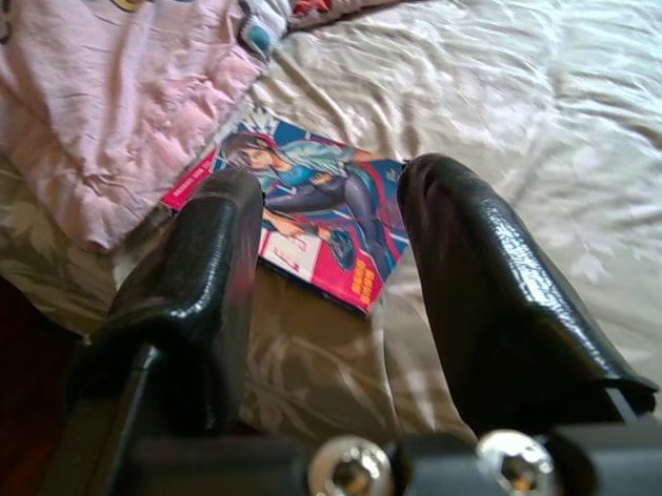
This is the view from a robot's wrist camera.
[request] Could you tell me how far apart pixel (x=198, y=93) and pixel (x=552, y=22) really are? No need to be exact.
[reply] Best guess: 52 cm.
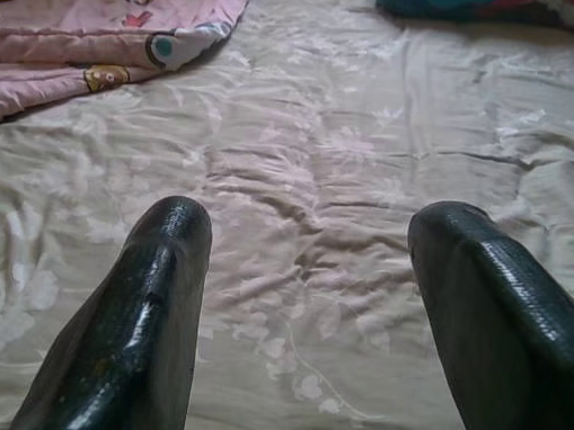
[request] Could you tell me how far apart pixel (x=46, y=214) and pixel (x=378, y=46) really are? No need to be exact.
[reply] Best guess: 69 cm.
